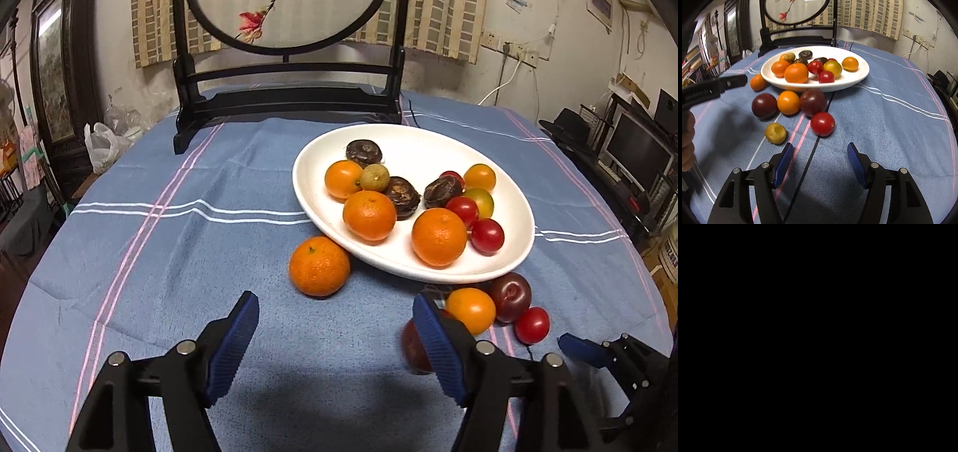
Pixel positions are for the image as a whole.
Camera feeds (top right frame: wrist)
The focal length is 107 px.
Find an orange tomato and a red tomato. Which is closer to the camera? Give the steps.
Orange tomato: at (788, 102), depth ≈ 14.3 cm
Red tomato: at (822, 123), depth ≈ 12.3 cm
Compare the depths: 12.3 < 14.3
Closer: red tomato
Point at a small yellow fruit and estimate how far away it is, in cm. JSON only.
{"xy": [775, 133], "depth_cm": 11.8}
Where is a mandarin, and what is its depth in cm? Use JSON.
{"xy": [757, 82], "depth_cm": 18.8}
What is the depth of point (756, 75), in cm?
19.2
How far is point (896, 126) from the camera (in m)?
0.141
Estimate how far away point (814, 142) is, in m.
0.133
